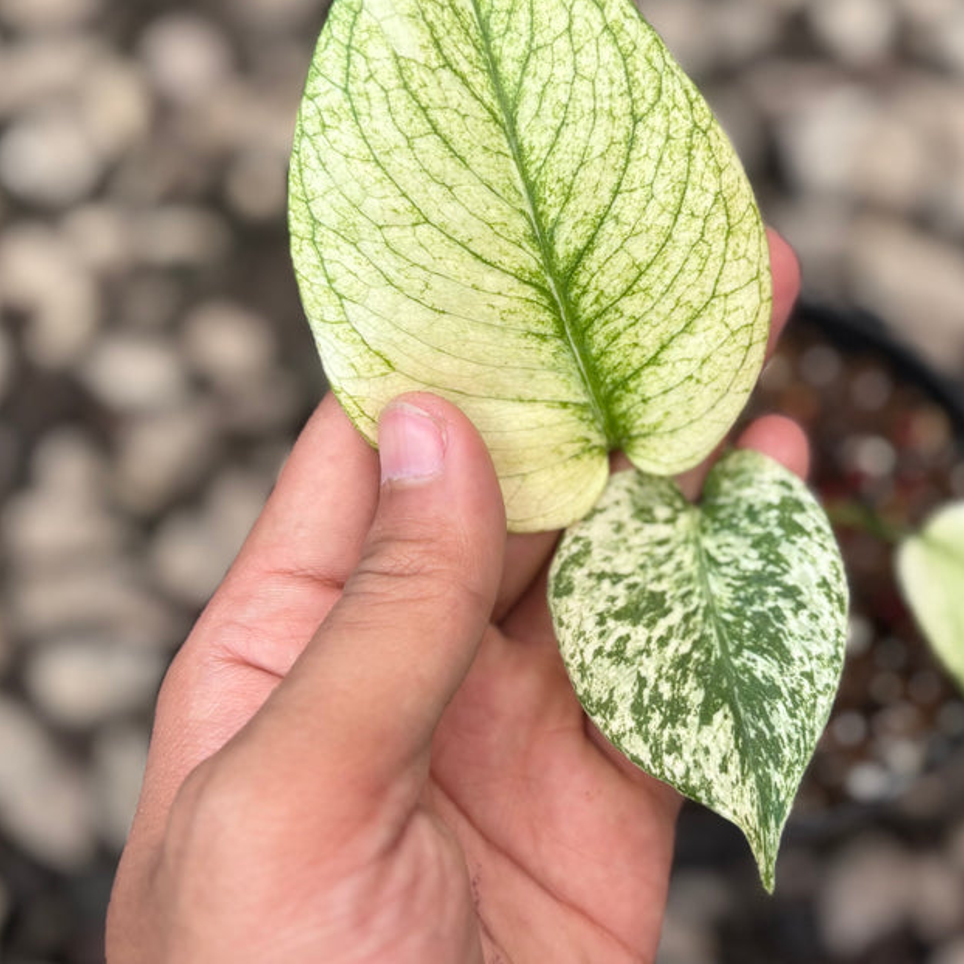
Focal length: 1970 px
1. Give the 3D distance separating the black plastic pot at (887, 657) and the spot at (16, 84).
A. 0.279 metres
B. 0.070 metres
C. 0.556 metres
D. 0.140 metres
A. 0.279 metres
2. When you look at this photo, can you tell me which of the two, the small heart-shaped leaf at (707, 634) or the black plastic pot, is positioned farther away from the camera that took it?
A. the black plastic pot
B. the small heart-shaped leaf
A. the black plastic pot
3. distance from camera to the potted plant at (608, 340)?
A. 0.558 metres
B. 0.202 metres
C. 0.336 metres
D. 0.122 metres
C. 0.336 metres
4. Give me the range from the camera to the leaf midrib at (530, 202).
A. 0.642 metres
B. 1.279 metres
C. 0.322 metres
C. 0.322 metres
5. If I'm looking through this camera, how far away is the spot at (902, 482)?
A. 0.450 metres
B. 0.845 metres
A. 0.450 metres
